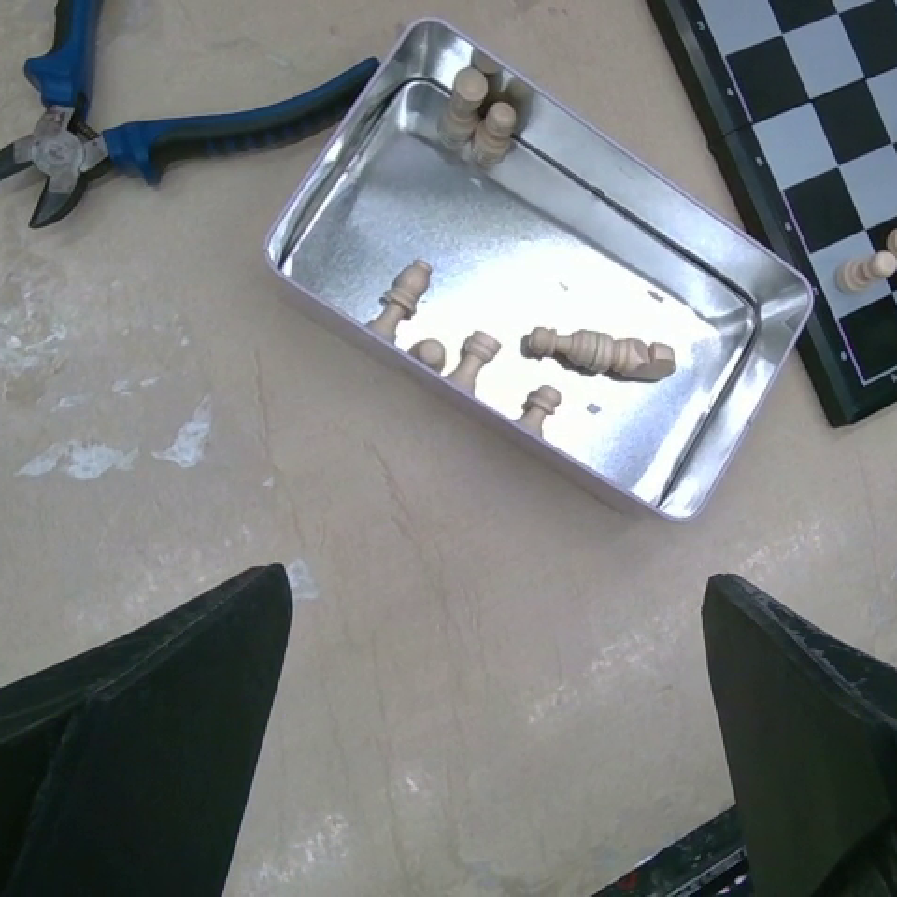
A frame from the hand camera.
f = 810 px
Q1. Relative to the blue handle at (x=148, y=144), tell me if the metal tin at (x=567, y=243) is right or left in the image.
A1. Right

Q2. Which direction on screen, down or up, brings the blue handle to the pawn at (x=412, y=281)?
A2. Down

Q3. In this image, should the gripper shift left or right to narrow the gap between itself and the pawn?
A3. Left

